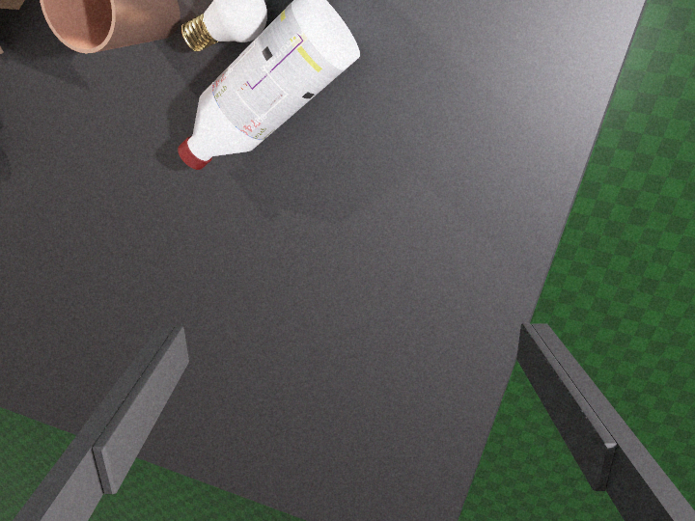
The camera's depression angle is 61 deg.
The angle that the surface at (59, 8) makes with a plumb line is 6 deg.
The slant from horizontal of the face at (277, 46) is 16 deg.
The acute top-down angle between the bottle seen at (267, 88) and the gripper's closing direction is 37 deg.
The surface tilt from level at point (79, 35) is 84 deg.
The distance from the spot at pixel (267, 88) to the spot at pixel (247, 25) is 6cm.
